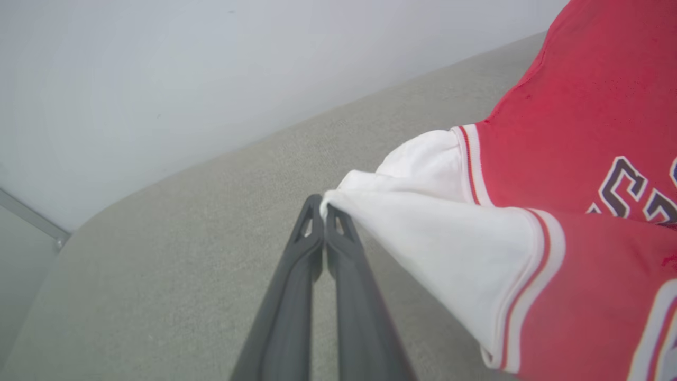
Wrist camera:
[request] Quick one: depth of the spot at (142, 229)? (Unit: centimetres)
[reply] 32.9cm.
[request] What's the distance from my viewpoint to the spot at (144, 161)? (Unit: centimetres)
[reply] 54.3cm.
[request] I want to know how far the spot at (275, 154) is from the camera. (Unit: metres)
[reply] 0.378m.
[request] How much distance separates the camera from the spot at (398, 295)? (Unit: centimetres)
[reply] 20.1cm.
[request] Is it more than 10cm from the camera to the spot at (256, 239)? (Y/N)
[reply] Y.
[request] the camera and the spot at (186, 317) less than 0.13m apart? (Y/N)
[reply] N.
